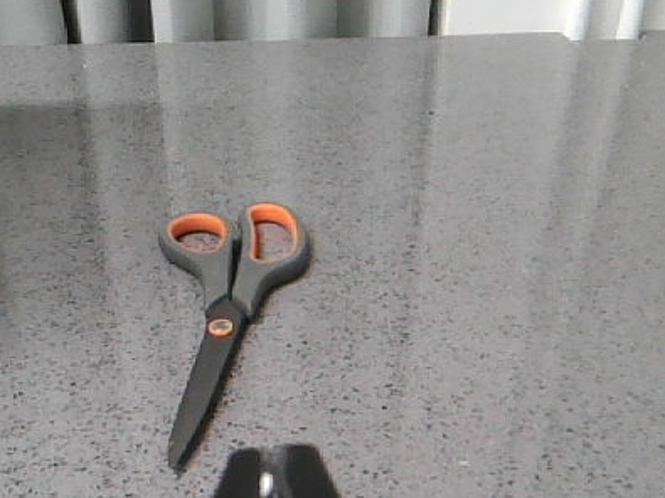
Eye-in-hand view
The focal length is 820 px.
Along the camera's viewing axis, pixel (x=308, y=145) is 0.56 metres out.
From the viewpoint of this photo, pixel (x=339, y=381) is 0.35 metres away.
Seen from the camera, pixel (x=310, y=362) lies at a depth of 0.36 metres.
